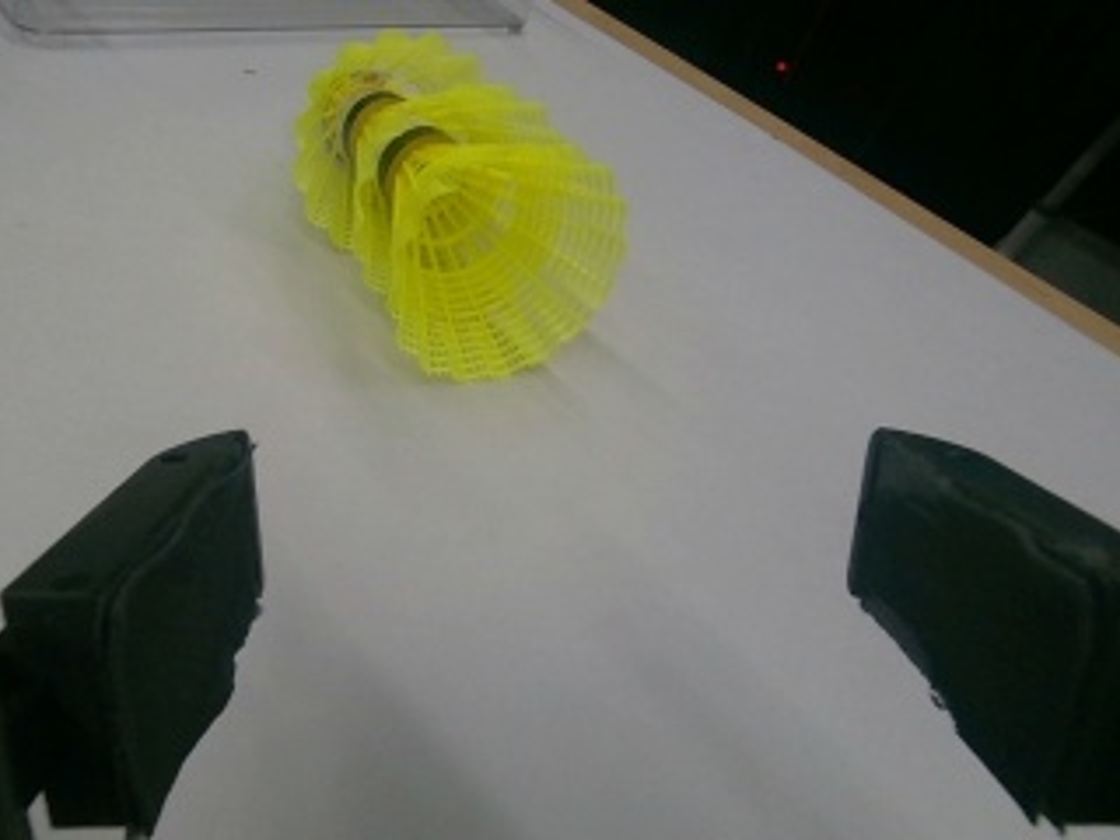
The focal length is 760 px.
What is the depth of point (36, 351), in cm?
17.3
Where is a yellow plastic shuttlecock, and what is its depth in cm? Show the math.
Location: (477, 208)
Endpoints: (322, 76), (577, 331)
Size in the image = √((577 - 322)² + (331 - 76)²) = 361 px
Actual size ≈ 10.8 cm
Distance from the camera = focal length × actual size / size in the image = 760 × 10.8 / 361 = 22.7 cm
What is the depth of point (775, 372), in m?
0.25
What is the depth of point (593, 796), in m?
0.14
